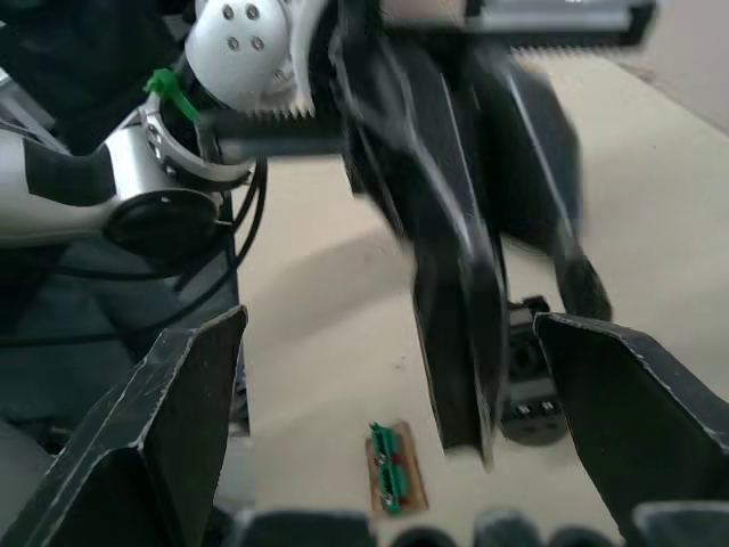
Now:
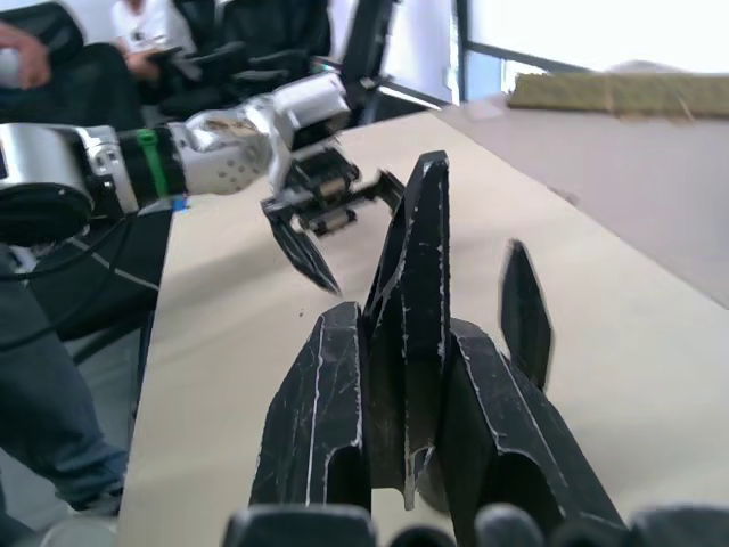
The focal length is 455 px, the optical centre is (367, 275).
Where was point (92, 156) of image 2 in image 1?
[148, 142]
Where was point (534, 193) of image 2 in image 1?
[600, 70]
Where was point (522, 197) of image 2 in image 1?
[585, 79]
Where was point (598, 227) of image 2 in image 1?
[676, 105]
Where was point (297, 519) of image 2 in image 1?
on the gripper
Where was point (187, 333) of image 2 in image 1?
[270, 282]
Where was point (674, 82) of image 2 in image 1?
out of view
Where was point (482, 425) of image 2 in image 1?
on the gripper
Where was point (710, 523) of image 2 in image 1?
on the gripper
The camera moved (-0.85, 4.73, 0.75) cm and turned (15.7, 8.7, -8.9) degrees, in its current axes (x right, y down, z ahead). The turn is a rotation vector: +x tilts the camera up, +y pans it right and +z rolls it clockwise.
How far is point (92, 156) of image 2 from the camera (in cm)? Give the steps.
In image 1: (148, 142)
Lens distortion: small
Corrected for the turn = (148, 142) rotated by (-15.7, -8.7, 8.9) degrees = (85, 226)
Disparity in y = 226 − 156 = 70 px
Pixels from centre = 226 − 275 = -49 px
Depth = (focal length × move down − pixels from centre × move ahead) / disparity = (455 × 4.73 − (-49) × 0.75) / 70 = (2152.15 − (-36.75)) / 70 = 2188.9 / 70 = 31.3 cm
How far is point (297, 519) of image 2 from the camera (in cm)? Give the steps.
In image 1: it moves with the camera, so can't triangulate
Depth by eye ≈ 5.0 cm
